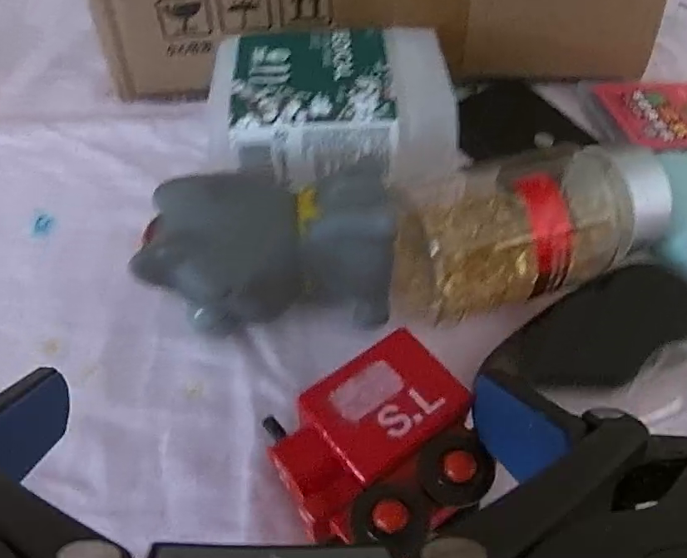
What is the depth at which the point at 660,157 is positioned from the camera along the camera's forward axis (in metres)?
0.217

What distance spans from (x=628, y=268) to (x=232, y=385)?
0.134 meters

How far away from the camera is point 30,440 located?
0.113 meters

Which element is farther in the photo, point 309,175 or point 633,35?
point 633,35

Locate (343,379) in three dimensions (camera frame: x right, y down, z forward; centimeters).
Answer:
(0.0, 2.5, 15.5)

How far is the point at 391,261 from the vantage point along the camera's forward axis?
0.173m

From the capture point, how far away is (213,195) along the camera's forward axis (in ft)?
0.562

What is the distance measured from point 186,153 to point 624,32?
0.197 meters

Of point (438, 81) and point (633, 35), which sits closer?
point (438, 81)

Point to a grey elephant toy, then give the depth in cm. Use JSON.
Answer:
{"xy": [263, 244], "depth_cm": 16.5}

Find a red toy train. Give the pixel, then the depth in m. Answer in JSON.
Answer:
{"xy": [382, 451], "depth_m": 0.141}

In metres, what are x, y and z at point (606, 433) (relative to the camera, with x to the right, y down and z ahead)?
(0.042, 0.025, 0.091)

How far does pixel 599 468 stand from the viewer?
0.267 feet

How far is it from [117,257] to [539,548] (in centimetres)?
17.7

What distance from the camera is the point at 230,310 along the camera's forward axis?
0.549 feet

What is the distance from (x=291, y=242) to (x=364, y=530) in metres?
0.079

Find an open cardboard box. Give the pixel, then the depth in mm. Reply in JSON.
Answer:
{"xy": [361, 2], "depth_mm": 223}

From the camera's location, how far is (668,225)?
20.0 centimetres

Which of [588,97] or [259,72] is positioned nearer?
[259,72]

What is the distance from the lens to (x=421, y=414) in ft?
0.481
